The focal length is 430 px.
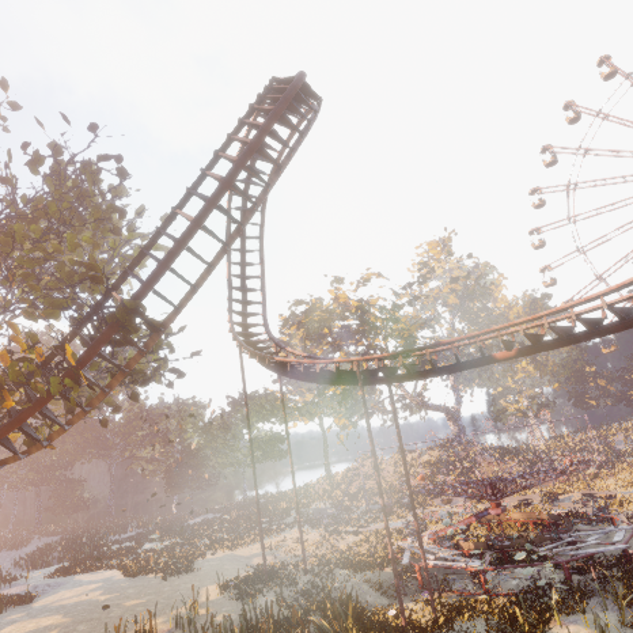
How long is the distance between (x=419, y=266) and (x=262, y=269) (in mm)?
48380

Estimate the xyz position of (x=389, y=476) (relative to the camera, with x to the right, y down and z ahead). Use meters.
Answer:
(9.20, 20.30, 53.75)

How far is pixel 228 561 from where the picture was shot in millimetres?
27099

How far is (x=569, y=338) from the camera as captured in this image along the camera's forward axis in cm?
1380

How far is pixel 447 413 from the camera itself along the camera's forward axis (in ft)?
192

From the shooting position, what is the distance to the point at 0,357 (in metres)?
11.1

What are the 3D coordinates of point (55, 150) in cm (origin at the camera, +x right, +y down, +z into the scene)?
(-967, -609, 1652)

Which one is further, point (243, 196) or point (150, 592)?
point (150, 592)

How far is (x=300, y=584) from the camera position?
63.0ft

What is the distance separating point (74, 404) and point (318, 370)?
886 centimetres

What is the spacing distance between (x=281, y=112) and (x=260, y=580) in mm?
20505

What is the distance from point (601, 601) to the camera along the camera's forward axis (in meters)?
14.8

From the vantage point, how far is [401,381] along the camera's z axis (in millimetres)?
16582

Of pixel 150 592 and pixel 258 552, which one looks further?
pixel 258 552

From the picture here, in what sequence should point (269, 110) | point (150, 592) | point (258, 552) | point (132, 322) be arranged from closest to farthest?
point (132, 322), point (269, 110), point (150, 592), point (258, 552)

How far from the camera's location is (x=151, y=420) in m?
64.2

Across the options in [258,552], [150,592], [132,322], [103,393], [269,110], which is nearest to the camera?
[132,322]

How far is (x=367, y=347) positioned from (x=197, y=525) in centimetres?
2713

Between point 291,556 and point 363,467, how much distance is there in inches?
1277

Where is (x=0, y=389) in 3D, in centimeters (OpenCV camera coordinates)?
(-974, 228, 1332)

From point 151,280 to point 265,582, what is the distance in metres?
15.0

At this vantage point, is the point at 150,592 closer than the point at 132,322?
No

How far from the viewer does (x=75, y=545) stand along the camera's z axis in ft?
145
